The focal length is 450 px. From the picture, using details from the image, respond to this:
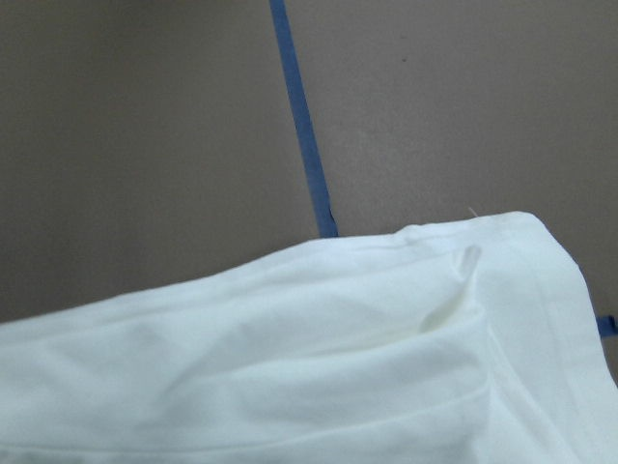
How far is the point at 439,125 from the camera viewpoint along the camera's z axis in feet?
0.877

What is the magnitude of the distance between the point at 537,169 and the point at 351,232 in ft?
0.381

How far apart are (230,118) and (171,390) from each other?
15.4 centimetres

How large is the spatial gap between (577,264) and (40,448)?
26.2 centimetres

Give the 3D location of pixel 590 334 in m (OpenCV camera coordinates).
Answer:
(0.133, 0.050, 0.212)

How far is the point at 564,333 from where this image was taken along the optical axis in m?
0.211

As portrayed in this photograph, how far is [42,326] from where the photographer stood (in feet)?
0.667

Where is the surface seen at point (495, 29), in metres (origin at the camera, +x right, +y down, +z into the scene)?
(0.127, -0.138, 0.305)

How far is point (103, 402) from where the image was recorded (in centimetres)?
18.6

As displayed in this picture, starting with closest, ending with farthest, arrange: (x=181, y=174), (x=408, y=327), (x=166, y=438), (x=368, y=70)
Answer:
1. (x=166, y=438)
2. (x=408, y=327)
3. (x=181, y=174)
4. (x=368, y=70)

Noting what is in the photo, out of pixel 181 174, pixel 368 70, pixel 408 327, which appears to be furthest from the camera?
pixel 368 70

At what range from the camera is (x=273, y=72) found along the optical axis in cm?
28.2

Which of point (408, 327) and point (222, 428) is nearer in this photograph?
point (222, 428)

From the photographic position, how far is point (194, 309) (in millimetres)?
207

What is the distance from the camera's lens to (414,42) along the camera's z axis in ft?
0.975

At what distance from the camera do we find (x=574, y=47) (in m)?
0.300

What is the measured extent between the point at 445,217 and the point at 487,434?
4.17 inches

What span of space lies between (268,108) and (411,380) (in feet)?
0.562

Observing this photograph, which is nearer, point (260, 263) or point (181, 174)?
point (260, 263)

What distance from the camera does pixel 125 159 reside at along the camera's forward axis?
24.9cm

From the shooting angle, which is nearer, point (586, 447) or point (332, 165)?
point (586, 447)

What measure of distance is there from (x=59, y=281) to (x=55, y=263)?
0.41 inches

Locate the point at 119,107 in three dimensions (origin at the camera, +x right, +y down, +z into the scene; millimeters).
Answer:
(-113, -73, 265)
